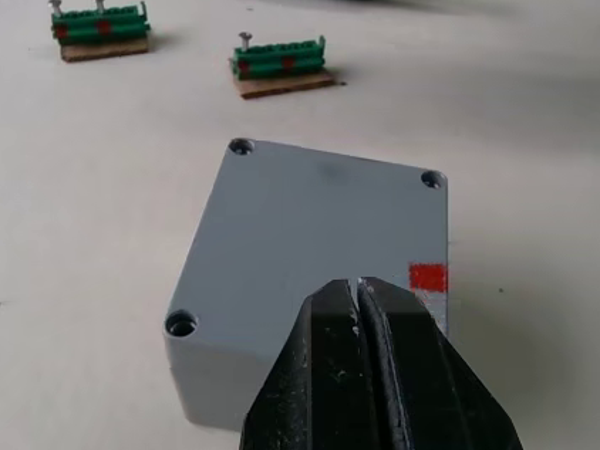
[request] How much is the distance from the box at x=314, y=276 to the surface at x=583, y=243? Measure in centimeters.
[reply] 14.5 centimetres
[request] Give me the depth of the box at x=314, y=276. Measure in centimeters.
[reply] 14.8 centimetres
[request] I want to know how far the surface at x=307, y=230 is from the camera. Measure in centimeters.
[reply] 15.8 centimetres
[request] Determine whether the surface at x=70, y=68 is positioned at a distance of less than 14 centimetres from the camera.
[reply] No
